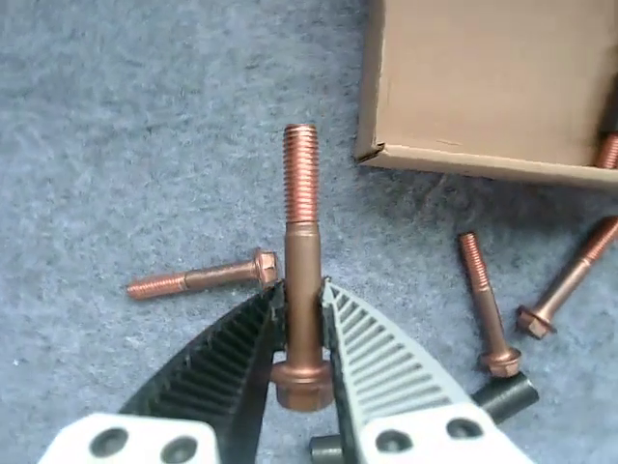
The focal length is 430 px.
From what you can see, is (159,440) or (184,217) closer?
(159,440)

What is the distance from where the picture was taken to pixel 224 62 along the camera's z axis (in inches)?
8.72

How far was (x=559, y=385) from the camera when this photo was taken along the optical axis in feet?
0.79

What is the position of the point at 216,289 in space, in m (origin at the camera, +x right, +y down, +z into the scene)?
(-0.048, 0.030, 0.225)

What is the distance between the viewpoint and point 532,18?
8.91 inches

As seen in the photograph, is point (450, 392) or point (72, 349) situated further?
point (72, 349)

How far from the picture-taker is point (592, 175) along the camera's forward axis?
0.18 metres

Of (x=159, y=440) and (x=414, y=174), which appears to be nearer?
(x=159, y=440)

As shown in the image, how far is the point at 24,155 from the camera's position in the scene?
0.22m

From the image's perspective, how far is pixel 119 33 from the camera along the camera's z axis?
0.715 ft

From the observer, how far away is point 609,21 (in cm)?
22.9

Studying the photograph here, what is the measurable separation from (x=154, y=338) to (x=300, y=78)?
0.15 m

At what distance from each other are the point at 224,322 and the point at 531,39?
0.712ft

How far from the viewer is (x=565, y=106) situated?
23.0 centimetres

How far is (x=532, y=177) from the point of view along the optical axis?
194 millimetres

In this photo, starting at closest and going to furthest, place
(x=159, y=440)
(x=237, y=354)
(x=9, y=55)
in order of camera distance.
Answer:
(x=159, y=440) → (x=237, y=354) → (x=9, y=55)

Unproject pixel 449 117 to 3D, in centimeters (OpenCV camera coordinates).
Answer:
(7.3, -5.9, 22.7)

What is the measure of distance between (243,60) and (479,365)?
0.666 feet

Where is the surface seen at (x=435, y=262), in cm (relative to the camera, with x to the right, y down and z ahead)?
(6.8, 1.6, 23.3)

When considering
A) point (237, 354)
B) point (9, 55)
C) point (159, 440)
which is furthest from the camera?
point (9, 55)

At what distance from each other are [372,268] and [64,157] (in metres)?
0.17

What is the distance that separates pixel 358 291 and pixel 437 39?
136 mm

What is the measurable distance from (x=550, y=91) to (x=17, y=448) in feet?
1.09
